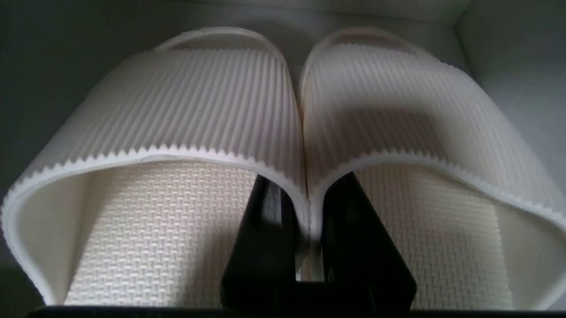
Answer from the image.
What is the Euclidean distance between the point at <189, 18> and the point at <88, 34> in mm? 69 millimeters
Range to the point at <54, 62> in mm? 186 millimeters
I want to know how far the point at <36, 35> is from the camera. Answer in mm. 192 millimeters
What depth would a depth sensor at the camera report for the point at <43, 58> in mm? 186 millimeters
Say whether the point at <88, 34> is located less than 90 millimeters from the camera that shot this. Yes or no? No
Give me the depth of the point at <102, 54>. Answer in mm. 193 millimeters
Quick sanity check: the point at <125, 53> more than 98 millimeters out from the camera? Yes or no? Yes
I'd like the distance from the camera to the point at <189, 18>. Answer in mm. 212 millimeters
